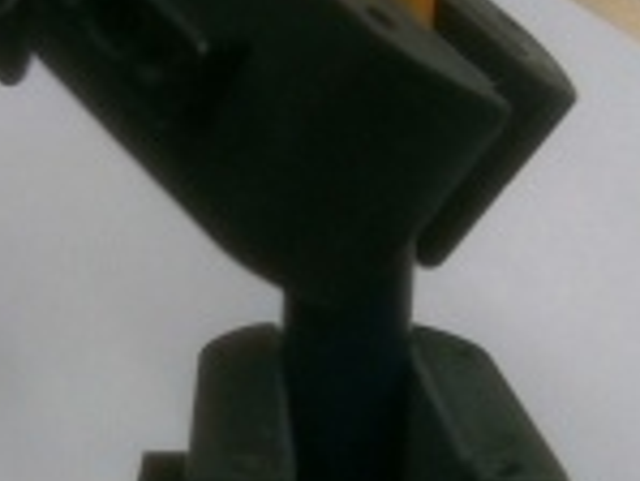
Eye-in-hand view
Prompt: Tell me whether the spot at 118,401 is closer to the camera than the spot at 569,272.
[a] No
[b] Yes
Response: [b] Yes

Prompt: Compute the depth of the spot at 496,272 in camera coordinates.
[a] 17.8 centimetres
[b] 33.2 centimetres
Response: [b] 33.2 centimetres

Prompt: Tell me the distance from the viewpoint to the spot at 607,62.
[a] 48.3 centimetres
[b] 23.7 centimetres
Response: [a] 48.3 centimetres

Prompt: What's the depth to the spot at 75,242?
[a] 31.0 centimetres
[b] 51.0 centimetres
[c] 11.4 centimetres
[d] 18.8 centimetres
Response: [a] 31.0 centimetres

